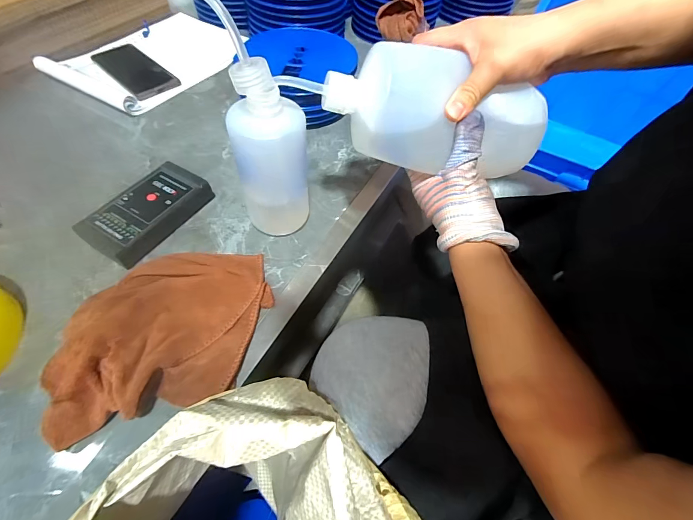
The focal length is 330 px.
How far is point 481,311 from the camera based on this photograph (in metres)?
0.276

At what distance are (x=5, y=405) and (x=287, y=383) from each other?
23.9cm

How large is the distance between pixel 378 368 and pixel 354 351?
0.024m

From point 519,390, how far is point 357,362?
0.116 meters

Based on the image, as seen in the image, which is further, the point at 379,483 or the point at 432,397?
the point at 432,397

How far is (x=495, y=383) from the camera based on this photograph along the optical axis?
24.5 centimetres

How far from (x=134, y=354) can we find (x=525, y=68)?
0.399 metres

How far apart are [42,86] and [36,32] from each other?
0.292ft

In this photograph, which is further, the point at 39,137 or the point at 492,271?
the point at 39,137

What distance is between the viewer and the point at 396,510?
0.192 m

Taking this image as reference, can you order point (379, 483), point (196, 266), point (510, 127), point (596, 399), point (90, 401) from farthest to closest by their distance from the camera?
point (196, 266) → point (510, 127) → point (90, 401) → point (596, 399) → point (379, 483)

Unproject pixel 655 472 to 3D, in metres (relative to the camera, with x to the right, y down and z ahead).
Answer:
(0.161, 0.111, 0.174)

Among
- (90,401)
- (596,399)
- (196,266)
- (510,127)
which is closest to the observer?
(596,399)

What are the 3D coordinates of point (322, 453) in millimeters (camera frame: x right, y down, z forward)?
(-16, 126, 218)

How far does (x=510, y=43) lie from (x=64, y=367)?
447mm

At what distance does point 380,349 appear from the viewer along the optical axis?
0.866 ft

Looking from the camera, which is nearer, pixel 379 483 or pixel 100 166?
pixel 379 483

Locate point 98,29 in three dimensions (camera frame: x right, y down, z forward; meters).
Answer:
(-0.444, -0.413, 0.598)

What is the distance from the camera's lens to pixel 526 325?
26.0 centimetres

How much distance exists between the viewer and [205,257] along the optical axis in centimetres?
35.9

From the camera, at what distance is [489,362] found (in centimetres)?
25.3

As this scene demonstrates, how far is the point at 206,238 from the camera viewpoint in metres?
0.388

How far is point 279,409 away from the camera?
0.270 metres
